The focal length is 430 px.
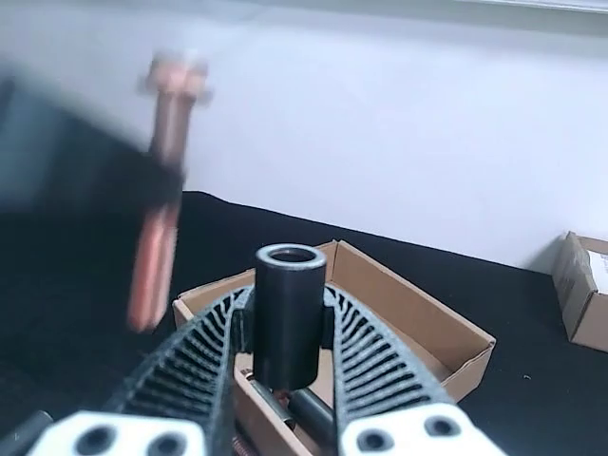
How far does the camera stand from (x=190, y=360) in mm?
92

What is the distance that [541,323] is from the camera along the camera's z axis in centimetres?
37.7

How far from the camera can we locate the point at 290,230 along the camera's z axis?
522 mm

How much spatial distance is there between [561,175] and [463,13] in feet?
0.569

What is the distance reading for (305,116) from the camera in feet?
1.547

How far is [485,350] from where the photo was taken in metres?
0.286

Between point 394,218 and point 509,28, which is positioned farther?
point 394,218

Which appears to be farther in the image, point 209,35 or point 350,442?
point 209,35

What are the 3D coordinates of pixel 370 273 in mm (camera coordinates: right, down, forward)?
(60, 43, 363)

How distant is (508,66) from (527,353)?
0.809 feet

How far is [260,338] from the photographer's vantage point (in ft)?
0.391

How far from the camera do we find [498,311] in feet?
1.283

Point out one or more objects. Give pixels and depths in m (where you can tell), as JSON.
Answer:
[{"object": "sleeve", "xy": [288, 319], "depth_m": 0.118}, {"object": "bolt", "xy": [172, 129]}, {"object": "box", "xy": [418, 319], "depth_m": 0.335}]

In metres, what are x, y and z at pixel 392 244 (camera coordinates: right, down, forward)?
(0.105, 0.025, 0.487)

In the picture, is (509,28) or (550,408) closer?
(550,408)

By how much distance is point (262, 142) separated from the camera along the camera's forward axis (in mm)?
505

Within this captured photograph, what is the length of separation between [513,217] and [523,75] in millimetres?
135

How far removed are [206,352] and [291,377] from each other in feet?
0.111
